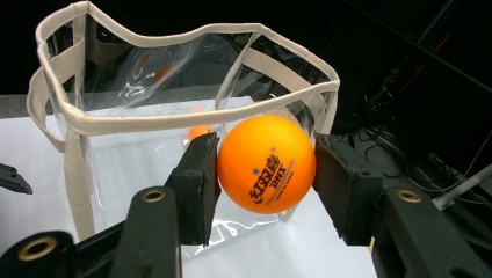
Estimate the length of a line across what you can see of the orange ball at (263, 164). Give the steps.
True span ~ 3.6 cm
Opposite edges: (217, 164), (315, 164)
Span in pixels = 315 - 217 = 98 px
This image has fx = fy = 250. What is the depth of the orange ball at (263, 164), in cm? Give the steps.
Depth = focal length * true span / span in pixels = 250 * 3.6 / 98 = 9.2 cm
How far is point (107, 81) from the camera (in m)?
0.286
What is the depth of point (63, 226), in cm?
28.1
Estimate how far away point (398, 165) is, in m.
1.592
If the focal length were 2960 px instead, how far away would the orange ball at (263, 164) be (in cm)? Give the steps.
Depth = focal length * true span / span in pixels = 2960 * 3.6 / 98 = 108.7 cm
